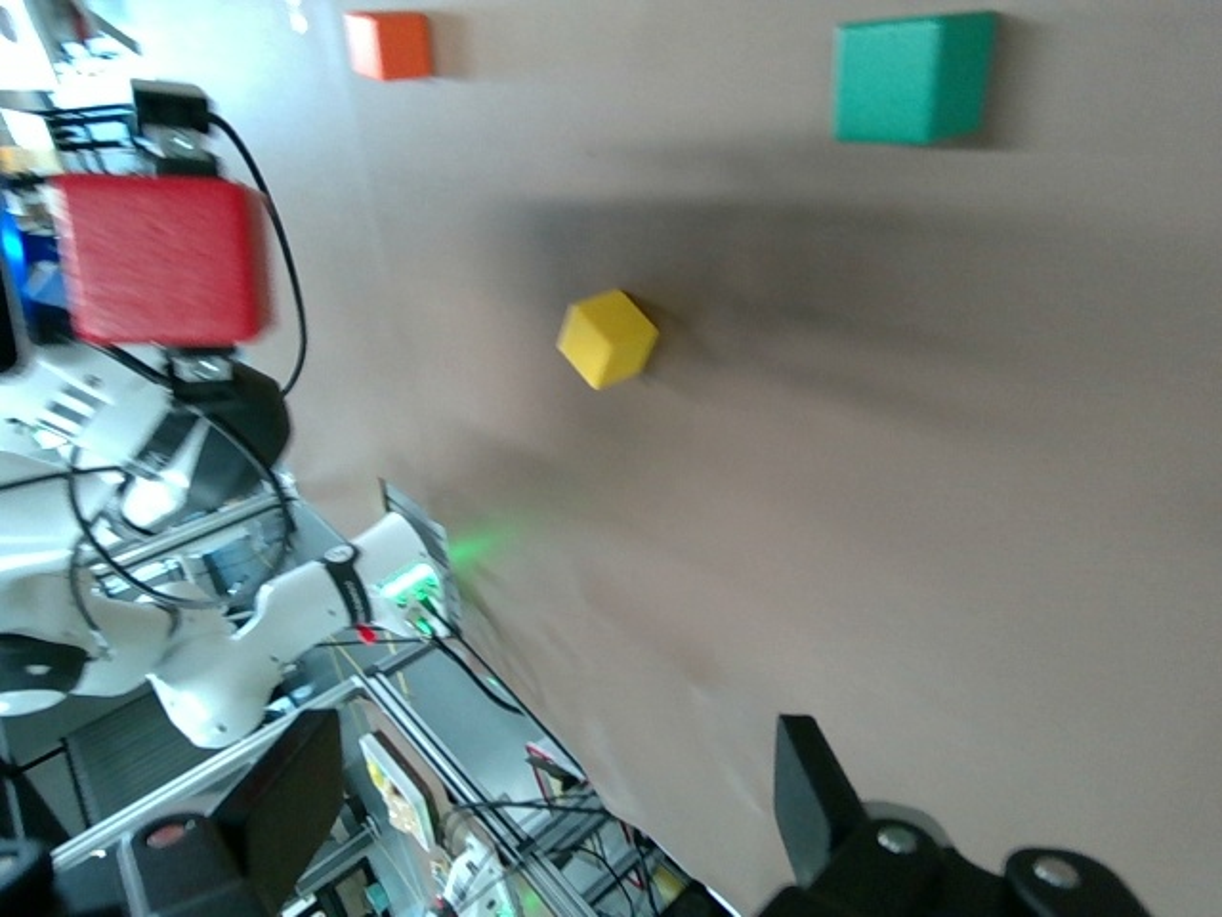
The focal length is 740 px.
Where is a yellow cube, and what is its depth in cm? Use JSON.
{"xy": [606, 337], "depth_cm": 53.3}
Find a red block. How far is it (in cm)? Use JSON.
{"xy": [159, 260], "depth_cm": 21.9}
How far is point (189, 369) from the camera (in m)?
0.34
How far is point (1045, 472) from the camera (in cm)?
38.4
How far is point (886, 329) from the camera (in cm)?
42.0
